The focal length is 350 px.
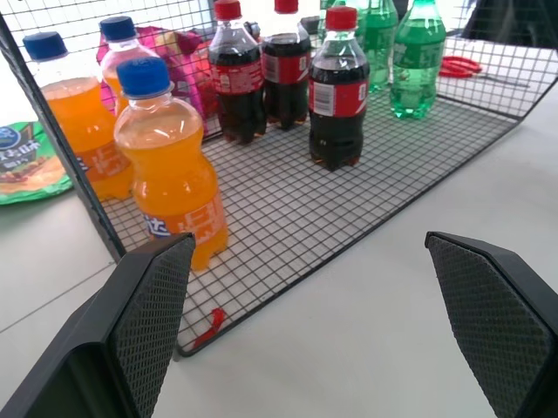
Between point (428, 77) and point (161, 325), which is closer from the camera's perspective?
point (161, 325)

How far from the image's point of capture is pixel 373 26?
1.554ft

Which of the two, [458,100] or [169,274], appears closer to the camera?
[169,274]

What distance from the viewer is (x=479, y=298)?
7.7 cm

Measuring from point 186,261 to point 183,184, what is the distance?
0.493ft

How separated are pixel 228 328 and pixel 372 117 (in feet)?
1.201

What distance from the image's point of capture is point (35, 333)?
251 millimetres

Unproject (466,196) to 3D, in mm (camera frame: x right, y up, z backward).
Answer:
(185, 16, -334)

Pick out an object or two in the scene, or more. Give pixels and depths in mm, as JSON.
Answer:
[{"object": "orange bottle", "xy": [170, 173], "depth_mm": 234}]

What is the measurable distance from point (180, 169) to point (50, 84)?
0.164m

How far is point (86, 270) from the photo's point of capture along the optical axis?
294 millimetres

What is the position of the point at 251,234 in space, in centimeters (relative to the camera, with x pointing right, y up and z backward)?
(-2.4, -2.1, -31.6)

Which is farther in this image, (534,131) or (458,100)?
(458,100)

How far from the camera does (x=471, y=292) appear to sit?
0.265 ft

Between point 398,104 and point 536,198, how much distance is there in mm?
212

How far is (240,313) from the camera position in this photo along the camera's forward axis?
25.0 cm

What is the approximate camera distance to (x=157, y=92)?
208 millimetres

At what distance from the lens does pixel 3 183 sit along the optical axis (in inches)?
15.17
